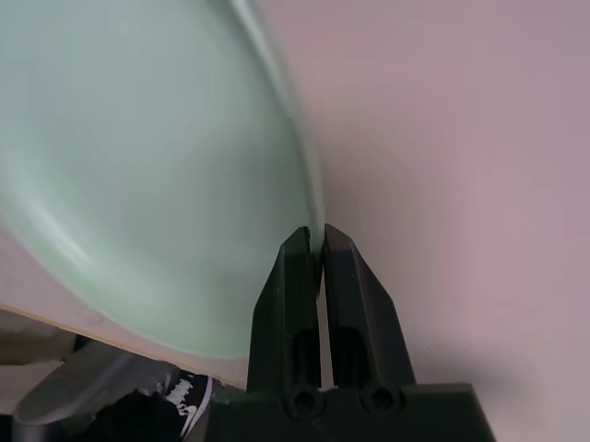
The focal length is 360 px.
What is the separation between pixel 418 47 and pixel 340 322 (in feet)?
0.432

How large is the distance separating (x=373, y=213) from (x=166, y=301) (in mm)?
111

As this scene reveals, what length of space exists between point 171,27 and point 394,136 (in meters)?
0.096

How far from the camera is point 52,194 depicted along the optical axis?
174 millimetres

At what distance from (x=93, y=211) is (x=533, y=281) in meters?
0.189

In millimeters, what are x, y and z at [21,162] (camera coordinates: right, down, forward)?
(-126, -27, 168)

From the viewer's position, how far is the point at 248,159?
0.144 metres

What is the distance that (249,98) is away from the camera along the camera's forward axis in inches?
5.29

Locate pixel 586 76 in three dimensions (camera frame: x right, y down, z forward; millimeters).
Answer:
(105, -51, 127)

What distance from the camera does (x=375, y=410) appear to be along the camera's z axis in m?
0.057

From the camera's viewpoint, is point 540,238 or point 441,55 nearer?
point 540,238

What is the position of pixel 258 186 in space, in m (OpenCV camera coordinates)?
(-0.013, -0.014, 0.146)

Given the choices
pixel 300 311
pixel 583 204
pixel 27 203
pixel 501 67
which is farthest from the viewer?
pixel 27 203

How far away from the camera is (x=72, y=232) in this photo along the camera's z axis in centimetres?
18.5

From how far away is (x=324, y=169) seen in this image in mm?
165

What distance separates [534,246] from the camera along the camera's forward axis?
0.123m

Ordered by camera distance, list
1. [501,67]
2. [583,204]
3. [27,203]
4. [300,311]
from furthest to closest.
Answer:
[27,203] → [501,67] → [583,204] → [300,311]

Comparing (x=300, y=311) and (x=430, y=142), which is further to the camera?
(x=430, y=142)

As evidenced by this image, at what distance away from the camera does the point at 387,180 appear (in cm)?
15.1

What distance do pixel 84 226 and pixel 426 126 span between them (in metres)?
0.169

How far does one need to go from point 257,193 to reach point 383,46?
91mm

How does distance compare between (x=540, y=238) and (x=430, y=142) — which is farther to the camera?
(x=430, y=142)

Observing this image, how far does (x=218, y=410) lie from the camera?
0.060 m
